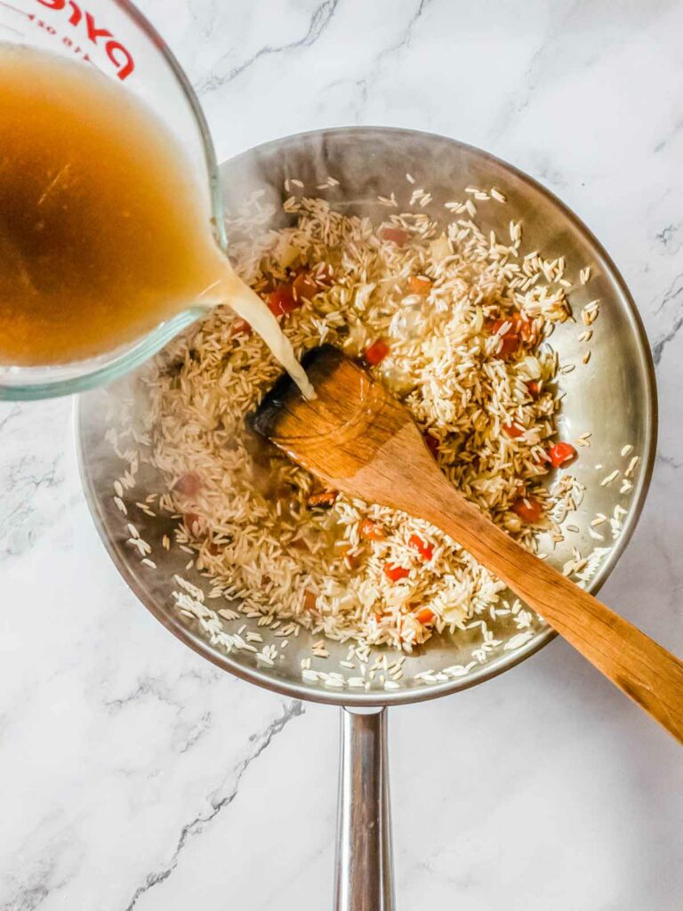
distance from camera to the stainless steel skillet (mm): 731
distance between the pan rim at (502, 659) and the stainless steel skillet at (585, 407) (mm): 148
depth of the pan rim at (502, 659) (mm): 680
the spot at (382, 484) camera range (mm): 721
the spot at (382, 484)–the spot at (349, 72) distance (mm): 244
the spot at (349, 72) distance from lens (mm): 780
3D dist the spot at (71, 267) to the spot at (637, 419) (mm): 294
